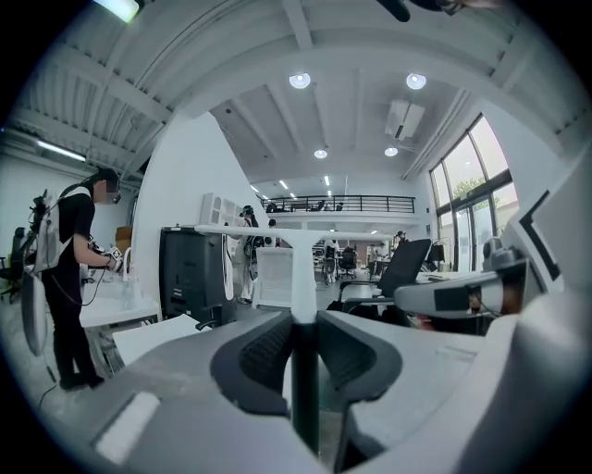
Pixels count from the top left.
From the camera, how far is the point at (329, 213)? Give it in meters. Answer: 5.530 meters.
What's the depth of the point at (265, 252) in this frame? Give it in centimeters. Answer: 103.2 centimeters.
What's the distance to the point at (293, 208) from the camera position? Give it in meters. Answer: 6.351 meters.
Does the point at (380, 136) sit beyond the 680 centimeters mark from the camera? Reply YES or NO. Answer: NO.
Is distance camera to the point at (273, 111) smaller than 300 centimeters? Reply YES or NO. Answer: NO.
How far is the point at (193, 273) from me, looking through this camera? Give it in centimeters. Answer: 103.7 centimeters.
